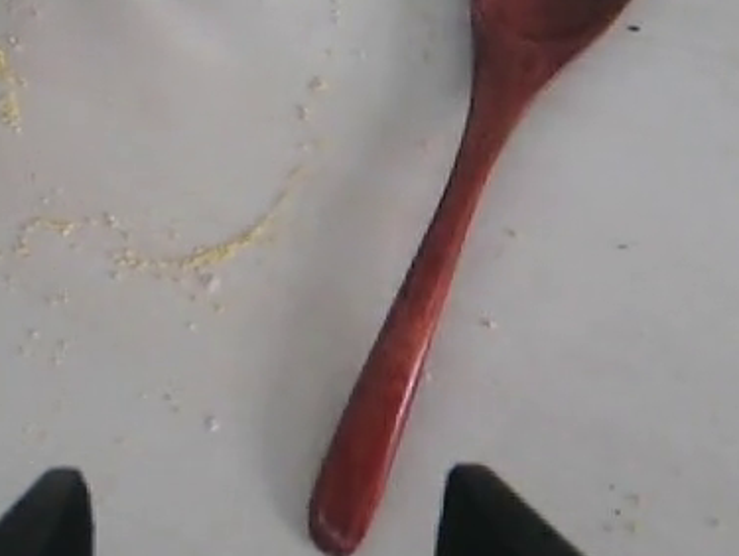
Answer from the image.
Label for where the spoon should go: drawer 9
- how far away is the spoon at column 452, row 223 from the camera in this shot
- ~0.240 m
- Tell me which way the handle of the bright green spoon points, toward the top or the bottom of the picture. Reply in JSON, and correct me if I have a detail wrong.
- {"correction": "The spoon is reddish-brown, not bright green.", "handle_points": "bottom"}
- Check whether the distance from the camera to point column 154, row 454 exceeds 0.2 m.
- yep
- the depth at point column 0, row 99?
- ~0.271 m
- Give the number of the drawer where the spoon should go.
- The spoon should go in drawer 9.
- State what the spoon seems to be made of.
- The spoon seems to be made of wood with a glossy finish.
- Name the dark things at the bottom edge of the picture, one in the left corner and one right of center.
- The gripper's fingertips
